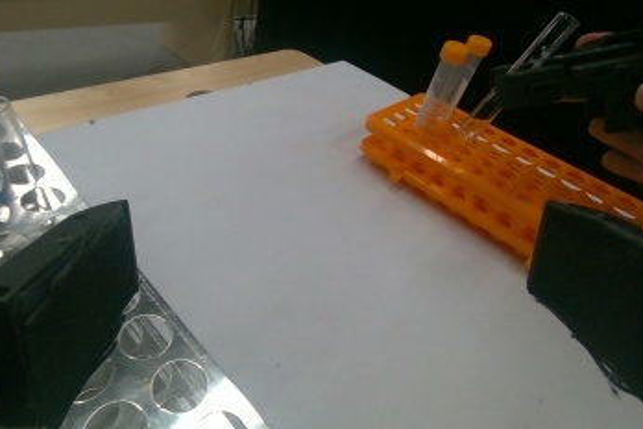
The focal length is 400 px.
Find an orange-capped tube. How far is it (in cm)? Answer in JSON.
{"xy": [455, 52], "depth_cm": 32.5}
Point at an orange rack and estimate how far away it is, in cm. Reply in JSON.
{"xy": [486, 174], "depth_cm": 34.6}
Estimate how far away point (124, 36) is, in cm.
222.4
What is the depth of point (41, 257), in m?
0.066
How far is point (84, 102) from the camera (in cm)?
43.6
